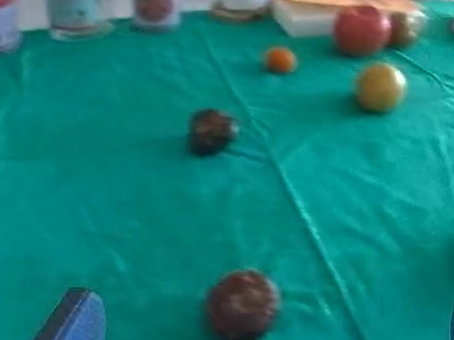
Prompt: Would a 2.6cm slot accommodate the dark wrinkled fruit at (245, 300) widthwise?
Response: No

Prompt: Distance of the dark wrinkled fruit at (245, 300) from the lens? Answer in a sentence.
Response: The camera depth at the dark wrinkled fruit at (245, 300) is 28.3cm.

